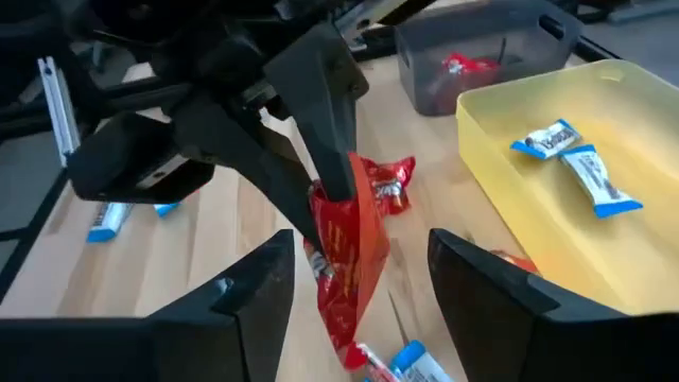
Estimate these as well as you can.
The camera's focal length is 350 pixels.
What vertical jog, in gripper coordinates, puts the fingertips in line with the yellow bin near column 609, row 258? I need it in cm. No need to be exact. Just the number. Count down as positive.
9

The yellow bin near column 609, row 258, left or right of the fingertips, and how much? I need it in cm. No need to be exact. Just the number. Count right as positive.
21

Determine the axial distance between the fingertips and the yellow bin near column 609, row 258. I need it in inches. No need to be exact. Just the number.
6

